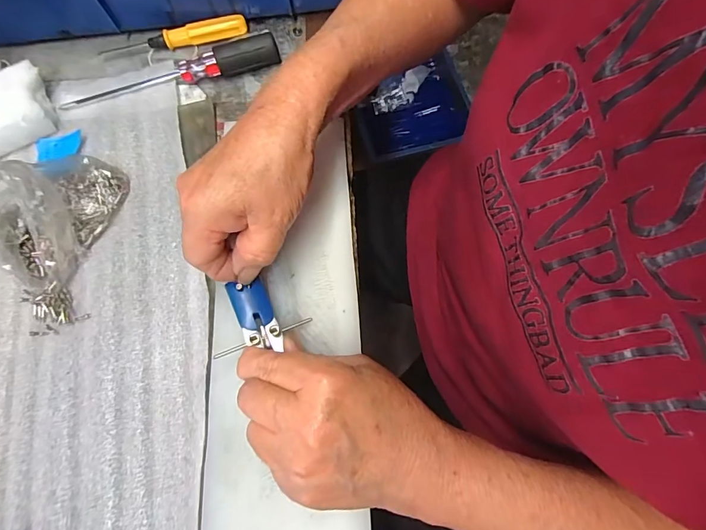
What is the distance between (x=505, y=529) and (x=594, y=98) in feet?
0.65

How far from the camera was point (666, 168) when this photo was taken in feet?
0.44

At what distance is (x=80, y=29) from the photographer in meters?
0.34

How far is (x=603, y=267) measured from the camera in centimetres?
16.2

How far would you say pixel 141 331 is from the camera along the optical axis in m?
0.27

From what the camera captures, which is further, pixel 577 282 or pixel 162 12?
pixel 162 12

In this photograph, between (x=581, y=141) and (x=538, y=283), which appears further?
(x=538, y=283)

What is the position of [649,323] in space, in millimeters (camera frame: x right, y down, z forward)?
(117, 23, 158)

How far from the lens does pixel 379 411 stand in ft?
0.66

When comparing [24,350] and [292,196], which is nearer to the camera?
[292,196]

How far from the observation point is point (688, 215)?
0.442ft

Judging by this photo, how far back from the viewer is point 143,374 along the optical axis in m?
0.26

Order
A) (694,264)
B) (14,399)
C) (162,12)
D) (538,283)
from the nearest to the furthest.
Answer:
1. (694,264)
2. (538,283)
3. (14,399)
4. (162,12)

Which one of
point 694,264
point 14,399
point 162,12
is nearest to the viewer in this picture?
point 694,264

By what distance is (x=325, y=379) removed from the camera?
193 mm

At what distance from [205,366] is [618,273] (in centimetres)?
22.3

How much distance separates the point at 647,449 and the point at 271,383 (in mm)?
171

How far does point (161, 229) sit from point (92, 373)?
0.333 feet

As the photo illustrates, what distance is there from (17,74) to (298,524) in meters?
0.37

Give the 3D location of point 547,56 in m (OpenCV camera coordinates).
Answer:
(0.087, -0.094, 0.175)

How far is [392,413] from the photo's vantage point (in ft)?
0.67

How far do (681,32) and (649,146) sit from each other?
0.04m

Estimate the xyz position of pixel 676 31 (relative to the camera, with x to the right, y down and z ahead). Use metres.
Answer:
(0.107, -0.077, 0.129)
